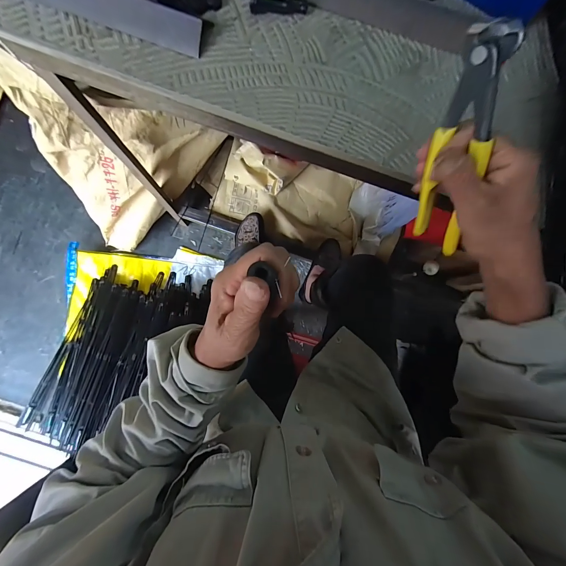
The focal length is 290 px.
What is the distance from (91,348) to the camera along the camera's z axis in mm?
999

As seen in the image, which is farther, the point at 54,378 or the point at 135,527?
the point at 54,378

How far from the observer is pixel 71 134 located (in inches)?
24.08

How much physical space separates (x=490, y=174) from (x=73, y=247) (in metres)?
1.202

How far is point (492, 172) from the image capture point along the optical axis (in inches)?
8.28

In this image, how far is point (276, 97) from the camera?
0.342 m

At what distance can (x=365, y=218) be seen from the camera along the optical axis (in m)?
1.074

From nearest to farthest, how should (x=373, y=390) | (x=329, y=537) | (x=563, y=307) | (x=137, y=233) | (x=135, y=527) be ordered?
(x=329, y=537)
(x=135, y=527)
(x=563, y=307)
(x=373, y=390)
(x=137, y=233)

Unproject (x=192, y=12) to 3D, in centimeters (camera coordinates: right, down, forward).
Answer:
(-10.5, -31.6, 34.2)

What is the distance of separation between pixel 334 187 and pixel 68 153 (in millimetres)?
799

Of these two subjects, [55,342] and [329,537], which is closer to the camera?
[329,537]

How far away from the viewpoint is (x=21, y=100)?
522 millimetres

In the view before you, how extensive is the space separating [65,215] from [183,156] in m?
0.614

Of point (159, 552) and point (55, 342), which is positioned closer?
point (159, 552)

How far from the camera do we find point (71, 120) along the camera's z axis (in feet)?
1.934

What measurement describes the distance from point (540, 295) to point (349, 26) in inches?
14.68

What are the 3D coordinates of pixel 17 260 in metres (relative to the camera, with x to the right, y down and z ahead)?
(-1.002, -0.084, 1.110)

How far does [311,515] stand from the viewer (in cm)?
18.5

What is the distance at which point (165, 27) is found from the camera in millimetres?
319

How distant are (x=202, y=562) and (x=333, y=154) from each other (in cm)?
37.2

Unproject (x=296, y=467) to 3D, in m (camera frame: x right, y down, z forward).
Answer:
(0.010, 0.142, 0.227)

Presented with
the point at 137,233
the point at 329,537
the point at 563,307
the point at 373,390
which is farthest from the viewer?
the point at 137,233

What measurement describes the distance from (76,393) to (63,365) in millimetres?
127
